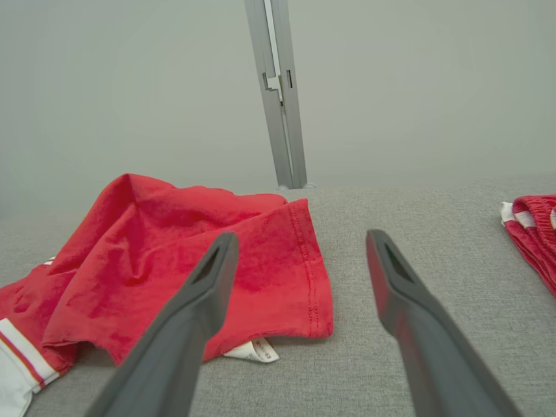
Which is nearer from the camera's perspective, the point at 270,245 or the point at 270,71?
the point at 270,245

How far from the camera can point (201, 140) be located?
0.777 metres

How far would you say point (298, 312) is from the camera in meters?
0.235

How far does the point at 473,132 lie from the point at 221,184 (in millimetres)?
591

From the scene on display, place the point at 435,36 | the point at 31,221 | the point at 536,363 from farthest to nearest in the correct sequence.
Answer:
the point at 435,36 > the point at 31,221 > the point at 536,363

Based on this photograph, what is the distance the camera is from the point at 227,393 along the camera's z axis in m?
0.209

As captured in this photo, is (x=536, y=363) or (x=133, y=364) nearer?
(x=133, y=364)

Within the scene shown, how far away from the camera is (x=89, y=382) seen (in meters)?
0.232

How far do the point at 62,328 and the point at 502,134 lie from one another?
0.797 metres

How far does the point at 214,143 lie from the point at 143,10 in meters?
0.302

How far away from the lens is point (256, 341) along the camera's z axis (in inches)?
9.27

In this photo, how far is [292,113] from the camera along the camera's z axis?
71.5cm

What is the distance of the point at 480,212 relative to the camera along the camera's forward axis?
0.344 meters

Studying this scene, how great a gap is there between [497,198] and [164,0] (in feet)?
2.267

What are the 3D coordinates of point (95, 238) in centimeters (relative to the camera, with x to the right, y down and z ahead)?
(-18.0, 2.9, 31.8)

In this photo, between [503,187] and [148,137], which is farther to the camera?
[148,137]

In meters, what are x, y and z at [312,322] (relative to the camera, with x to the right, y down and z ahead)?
(0.024, 0.082, 0.228)

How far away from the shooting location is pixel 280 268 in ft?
0.926

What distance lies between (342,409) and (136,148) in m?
0.790

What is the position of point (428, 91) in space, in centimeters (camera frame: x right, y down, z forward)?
(30.6, -23.8, 64.4)

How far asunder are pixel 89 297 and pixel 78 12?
2.314ft

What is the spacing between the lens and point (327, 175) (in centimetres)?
77.1

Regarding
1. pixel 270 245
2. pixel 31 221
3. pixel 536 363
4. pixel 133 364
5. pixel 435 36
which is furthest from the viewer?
pixel 435 36
